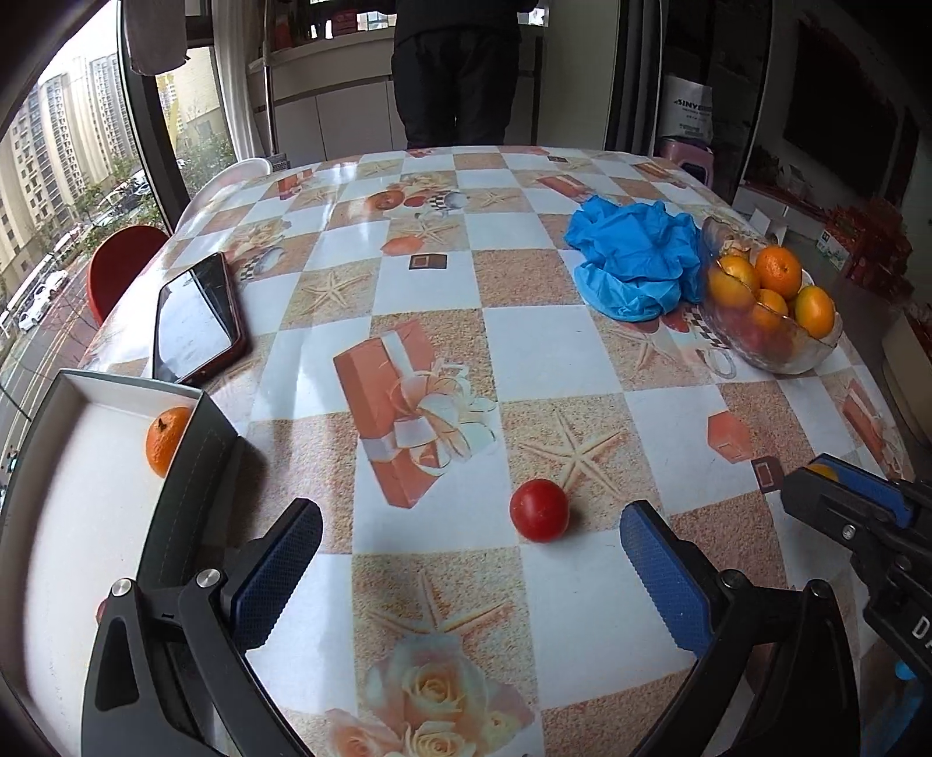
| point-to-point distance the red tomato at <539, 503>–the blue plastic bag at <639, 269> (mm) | 156 |
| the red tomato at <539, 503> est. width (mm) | 21 |
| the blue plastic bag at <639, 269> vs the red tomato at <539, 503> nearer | red tomato |
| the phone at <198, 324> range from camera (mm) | 193 |
